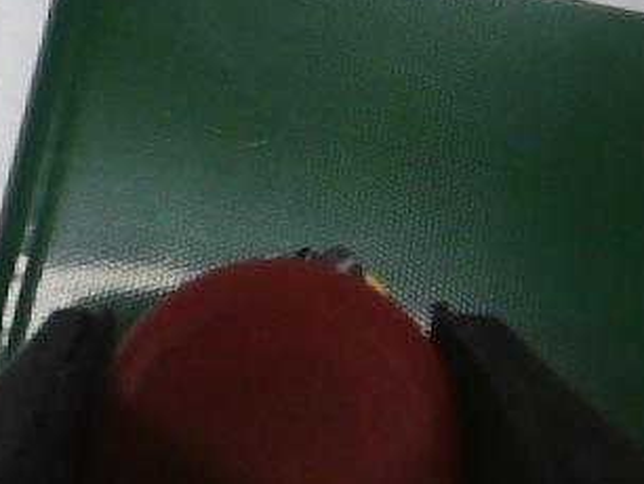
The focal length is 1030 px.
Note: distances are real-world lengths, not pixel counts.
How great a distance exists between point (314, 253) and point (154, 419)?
0.257ft

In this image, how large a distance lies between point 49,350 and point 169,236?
0.238 feet

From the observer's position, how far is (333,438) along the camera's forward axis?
4.23 inches

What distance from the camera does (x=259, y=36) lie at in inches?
7.31

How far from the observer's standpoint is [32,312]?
0.587 ft

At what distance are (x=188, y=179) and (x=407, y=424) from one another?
3.34 inches

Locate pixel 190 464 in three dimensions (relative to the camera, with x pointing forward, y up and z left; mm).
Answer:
(107, -22, 13)

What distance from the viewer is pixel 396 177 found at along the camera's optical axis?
0.19 m

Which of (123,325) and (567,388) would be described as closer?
(567,388)

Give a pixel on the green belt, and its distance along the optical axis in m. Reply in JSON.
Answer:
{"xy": [609, 234], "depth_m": 0.189}

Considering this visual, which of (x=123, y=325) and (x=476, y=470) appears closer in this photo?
(x=476, y=470)

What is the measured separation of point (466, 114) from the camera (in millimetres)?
188

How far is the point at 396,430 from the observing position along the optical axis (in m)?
0.11

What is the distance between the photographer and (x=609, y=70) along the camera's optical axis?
0.630ft

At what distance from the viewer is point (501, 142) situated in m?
0.19

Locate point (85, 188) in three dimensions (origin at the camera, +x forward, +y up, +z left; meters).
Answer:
(0.180, 0.009, 0.042)

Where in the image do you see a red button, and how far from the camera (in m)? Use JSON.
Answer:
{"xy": [285, 468], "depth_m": 0.107}

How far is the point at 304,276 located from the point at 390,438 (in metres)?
0.02

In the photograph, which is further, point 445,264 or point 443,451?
point 445,264
